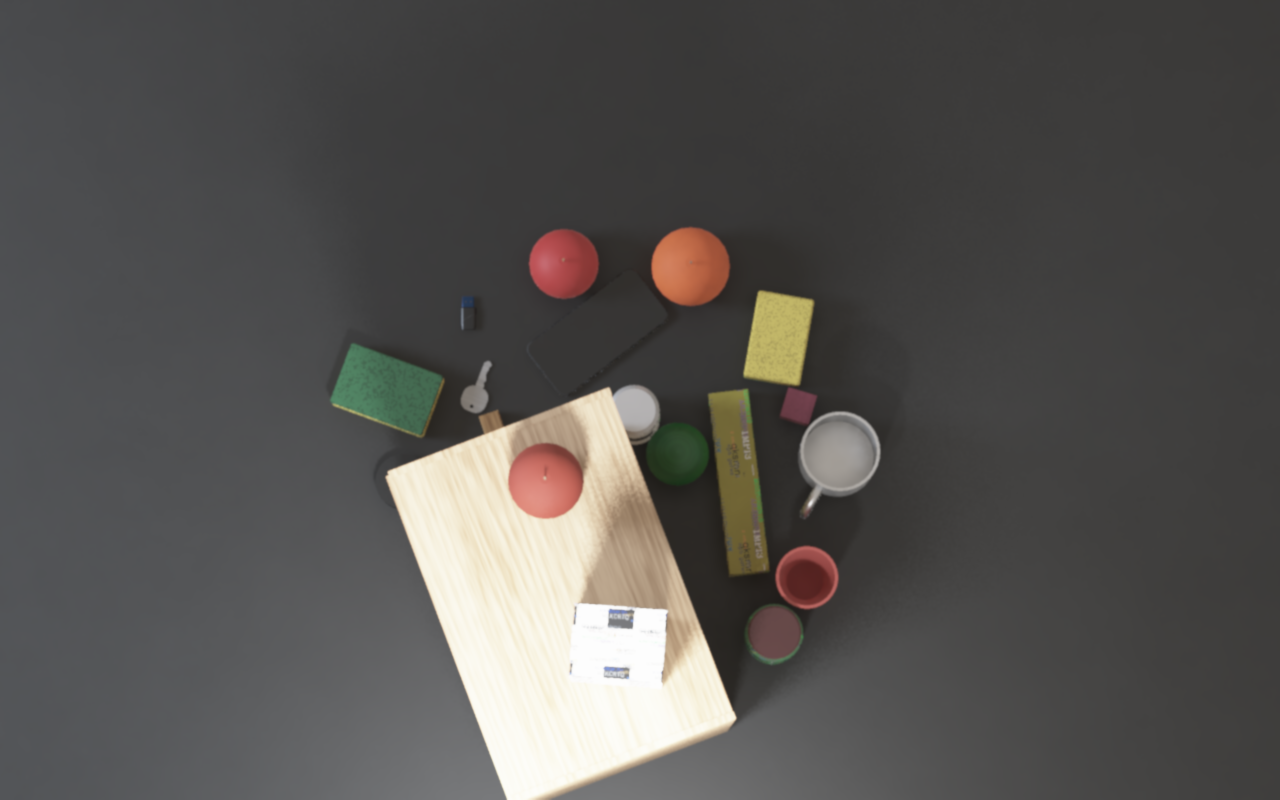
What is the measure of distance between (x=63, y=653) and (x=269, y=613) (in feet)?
0.73

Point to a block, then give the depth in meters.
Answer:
(491, 422), 5.715 meters

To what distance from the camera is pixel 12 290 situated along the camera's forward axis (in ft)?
18.86

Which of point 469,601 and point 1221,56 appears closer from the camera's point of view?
point 469,601

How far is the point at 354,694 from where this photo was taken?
5713 millimetres

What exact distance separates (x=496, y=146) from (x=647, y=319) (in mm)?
249

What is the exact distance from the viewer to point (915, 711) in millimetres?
5710

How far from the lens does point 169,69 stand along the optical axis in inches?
227.11

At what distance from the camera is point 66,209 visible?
18.886 feet

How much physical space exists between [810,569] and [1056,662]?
281 millimetres

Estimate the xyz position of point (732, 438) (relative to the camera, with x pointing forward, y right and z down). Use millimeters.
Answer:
(5696, 98, 41)

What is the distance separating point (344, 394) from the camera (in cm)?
570.2

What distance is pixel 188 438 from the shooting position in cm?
573.6

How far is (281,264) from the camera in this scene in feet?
18.87

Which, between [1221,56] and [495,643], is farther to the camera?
[1221,56]

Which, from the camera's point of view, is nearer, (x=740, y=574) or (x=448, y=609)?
(x=448, y=609)

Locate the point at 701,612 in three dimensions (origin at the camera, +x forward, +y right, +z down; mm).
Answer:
(5719, 66, 227)

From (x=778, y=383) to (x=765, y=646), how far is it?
0.985 feet
